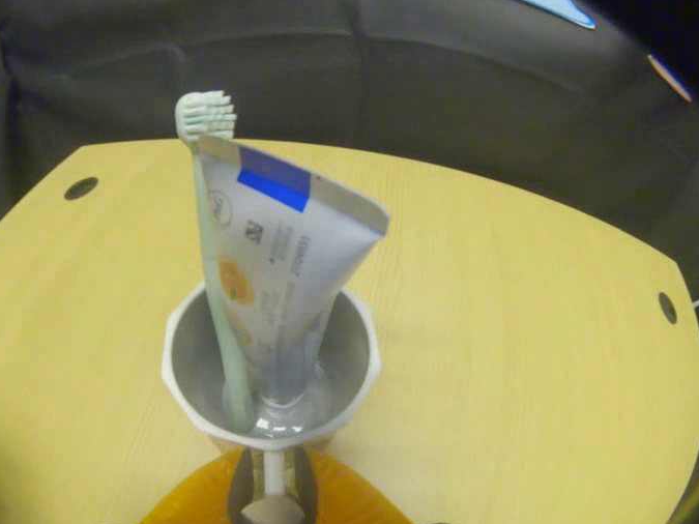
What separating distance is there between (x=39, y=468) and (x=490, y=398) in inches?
13.22

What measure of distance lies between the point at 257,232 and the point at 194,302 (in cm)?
7.0

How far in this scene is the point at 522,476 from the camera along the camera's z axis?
0.547 ft

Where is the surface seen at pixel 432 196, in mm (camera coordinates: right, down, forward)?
(94, -84, 360)

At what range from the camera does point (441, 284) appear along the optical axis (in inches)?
10.69

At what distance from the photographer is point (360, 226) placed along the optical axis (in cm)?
6.1

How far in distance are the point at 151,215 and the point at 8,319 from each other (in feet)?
0.630

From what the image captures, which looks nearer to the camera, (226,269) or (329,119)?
(226,269)

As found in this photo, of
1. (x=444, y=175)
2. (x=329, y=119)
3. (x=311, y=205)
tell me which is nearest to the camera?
(x=311, y=205)

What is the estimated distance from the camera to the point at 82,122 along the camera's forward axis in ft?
1.455

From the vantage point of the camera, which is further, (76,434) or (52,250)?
(52,250)

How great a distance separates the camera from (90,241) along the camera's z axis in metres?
0.259

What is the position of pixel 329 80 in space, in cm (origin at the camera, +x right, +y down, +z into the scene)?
(-0.9, -29.8, 41.4)

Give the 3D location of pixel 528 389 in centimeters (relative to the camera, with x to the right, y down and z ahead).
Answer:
(14.6, 10.1, 21.5)

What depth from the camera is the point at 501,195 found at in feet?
1.280

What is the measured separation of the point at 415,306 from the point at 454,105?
0.344m

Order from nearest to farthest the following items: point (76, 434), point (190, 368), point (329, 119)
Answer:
point (190, 368)
point (76, 434)
point (329, 119)

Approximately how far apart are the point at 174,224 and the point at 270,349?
0.813 ft

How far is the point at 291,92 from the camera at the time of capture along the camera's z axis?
0.435 metres

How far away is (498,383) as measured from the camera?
0.710 ft

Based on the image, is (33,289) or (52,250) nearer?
(33,289)

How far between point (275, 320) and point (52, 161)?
75.0cm

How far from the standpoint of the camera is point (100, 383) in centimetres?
16.8
